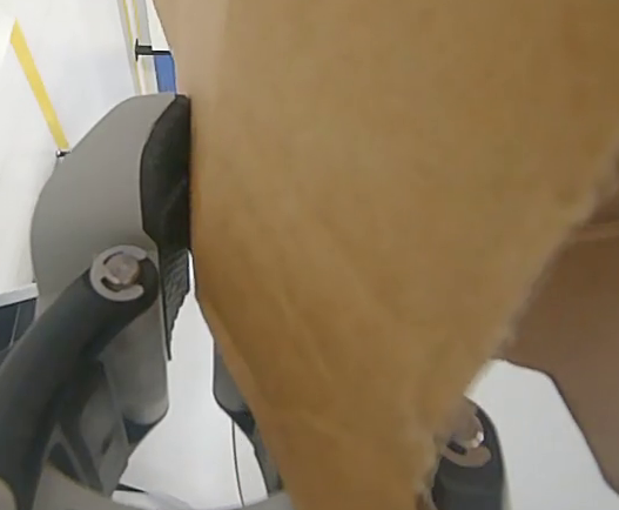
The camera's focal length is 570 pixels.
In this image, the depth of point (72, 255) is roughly 9.2 centimeters.
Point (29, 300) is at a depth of 60.8 centimeters.
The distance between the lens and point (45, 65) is 206.7 centimeters.
